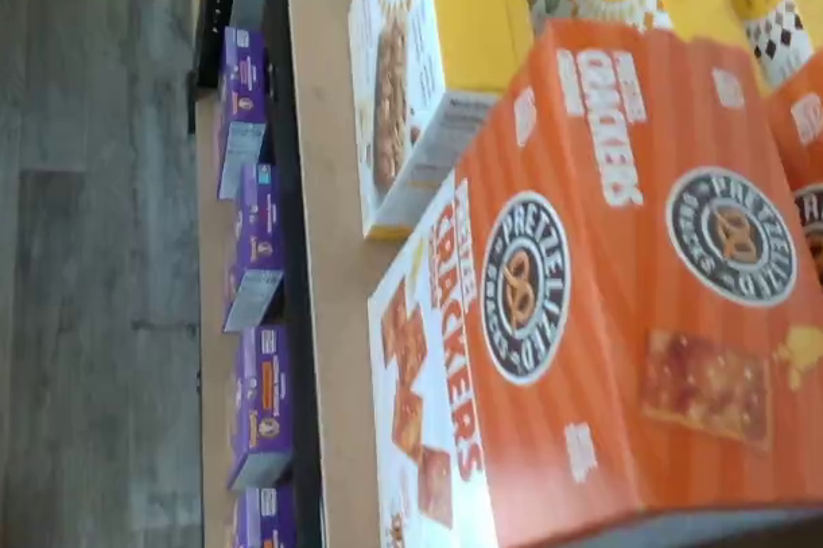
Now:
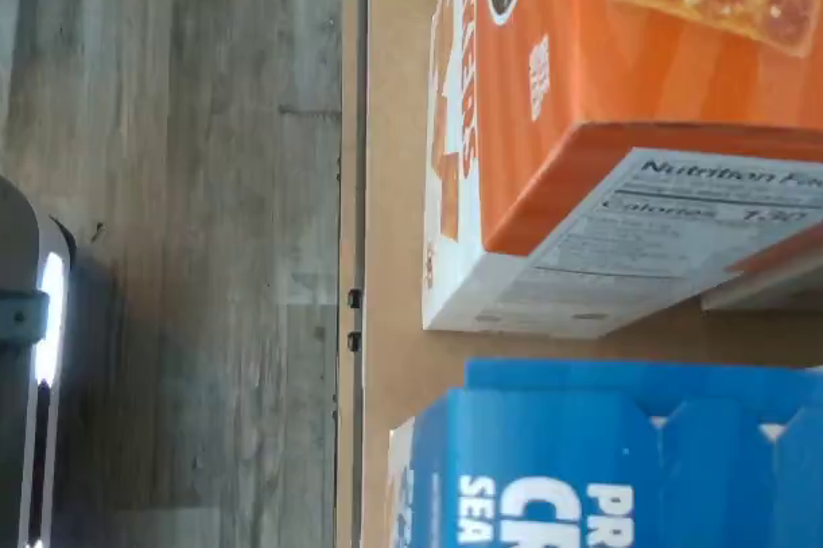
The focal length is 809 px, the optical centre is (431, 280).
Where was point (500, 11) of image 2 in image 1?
[511, 373]
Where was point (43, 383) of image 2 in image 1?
out of view
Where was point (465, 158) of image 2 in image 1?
[462, 463]
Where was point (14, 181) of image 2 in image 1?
out of view
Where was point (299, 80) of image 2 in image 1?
[153, 295]
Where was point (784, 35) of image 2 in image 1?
[755, 435]
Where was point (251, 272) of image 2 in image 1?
[103, 498]
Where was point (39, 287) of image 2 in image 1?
out of view
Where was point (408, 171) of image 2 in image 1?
[360, 441]
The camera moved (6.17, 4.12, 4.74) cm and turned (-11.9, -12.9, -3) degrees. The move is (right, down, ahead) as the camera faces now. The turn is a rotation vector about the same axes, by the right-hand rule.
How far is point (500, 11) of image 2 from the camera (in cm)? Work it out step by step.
In image 1: (511, 373)
Lens distortion: small
Corrected for the turn = (511, 373) rotated by (11.9, 12.9, 3) degrees = (702, 213)
Parallax in x = 702 - 500 = 202 px
Pixels from centre = 702 - 431 = 271 px
Depth = (focal length * move right - pixels from centre * move ahead) / parallax = (809 * 6.17 - 271 * 4.74) / 202 = (4991.53 - 1284.54) / 202 = 3706.99 / 202 = 18.4 cm
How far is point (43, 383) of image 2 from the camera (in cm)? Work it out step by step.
In image 1: out of view, so can't triangulate
Depth ~ 70.6 cm
